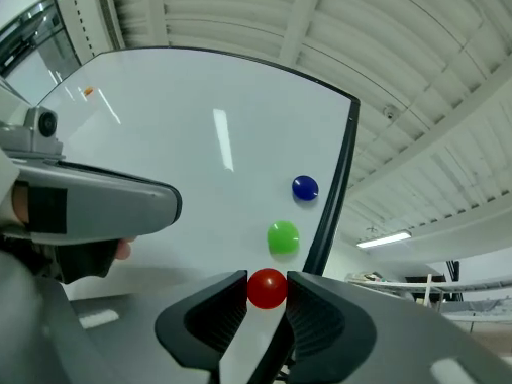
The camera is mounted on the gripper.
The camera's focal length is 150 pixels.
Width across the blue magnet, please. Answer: 2.7 cm
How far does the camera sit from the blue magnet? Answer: 15.6 cm
